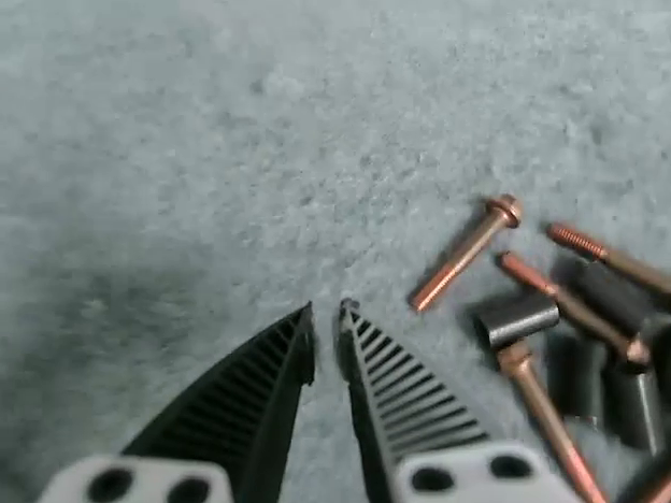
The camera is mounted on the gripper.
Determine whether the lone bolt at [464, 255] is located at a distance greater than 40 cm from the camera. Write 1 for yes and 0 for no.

0

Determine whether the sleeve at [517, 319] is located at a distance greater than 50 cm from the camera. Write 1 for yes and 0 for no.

0

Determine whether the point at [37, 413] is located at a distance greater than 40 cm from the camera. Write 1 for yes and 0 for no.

0

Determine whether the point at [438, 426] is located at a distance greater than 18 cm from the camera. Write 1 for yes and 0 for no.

0

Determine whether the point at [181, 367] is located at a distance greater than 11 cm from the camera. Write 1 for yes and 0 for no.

1

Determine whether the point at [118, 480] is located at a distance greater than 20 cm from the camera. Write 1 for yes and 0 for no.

0

